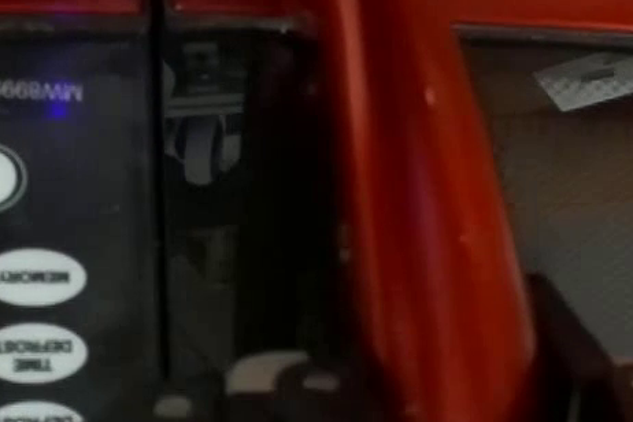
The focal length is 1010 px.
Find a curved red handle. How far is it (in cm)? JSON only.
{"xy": [437, 287], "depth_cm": 14.5}
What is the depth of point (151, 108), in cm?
19.5
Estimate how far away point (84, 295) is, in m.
0.19
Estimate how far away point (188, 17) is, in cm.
19.0
